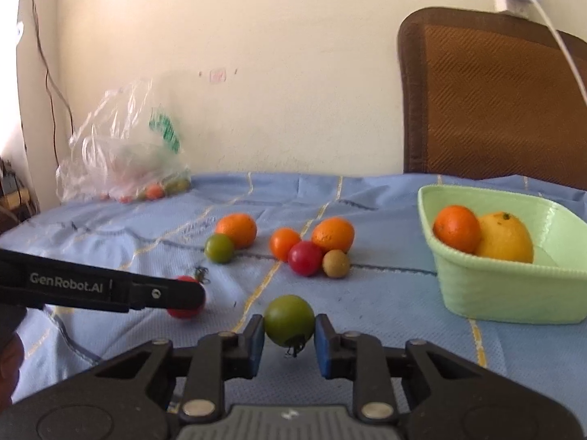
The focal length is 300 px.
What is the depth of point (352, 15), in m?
0.35
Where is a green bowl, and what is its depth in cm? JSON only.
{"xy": [538, 297], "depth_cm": 13.7}
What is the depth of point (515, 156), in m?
0.34
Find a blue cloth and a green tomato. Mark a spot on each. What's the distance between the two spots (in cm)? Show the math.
Blue cloth: pixel (375, 297), depth ≈ 20.8 cm
Green tomato: pixel (289, 320), depth ≈ 13.5 cm
Offset across the image ≈ 6.2 cm
Depth offset = 20.8 - 13.5 = 7.3 cm
Straight-line distance = sqrt(offset across the image^2 + depth offset^2) = sqrt(6.2^2 + 7.3^2) = 9.6 cm
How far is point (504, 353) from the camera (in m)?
0.14
